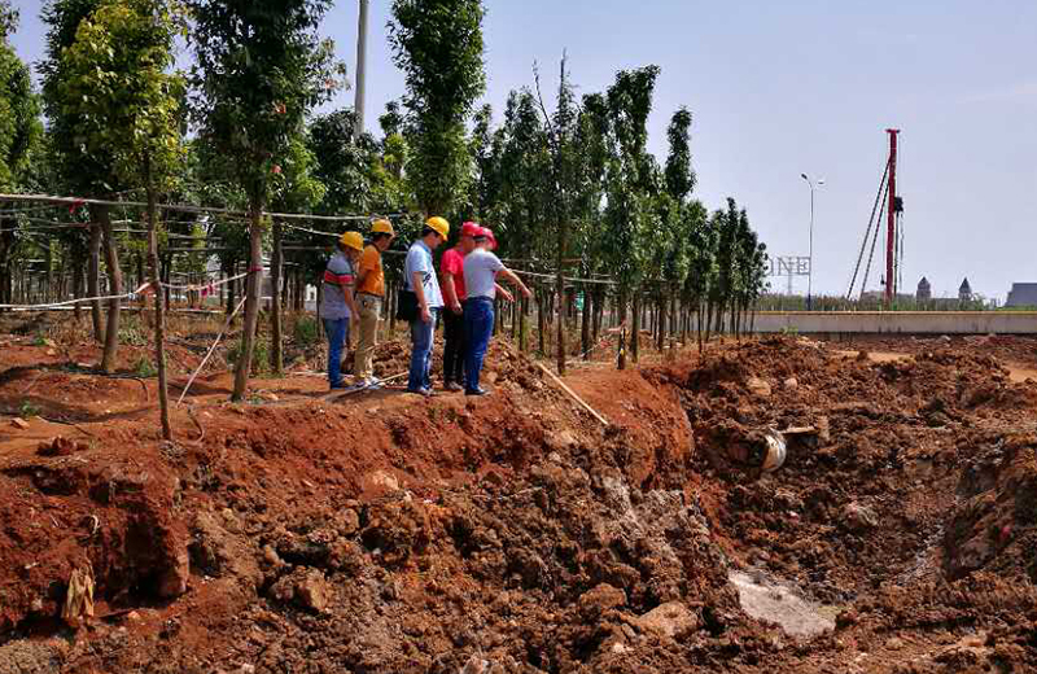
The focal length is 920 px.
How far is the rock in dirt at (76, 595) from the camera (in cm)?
546.1
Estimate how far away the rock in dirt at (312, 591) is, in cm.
630.5
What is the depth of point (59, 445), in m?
6.227
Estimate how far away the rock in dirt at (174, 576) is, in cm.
591.0
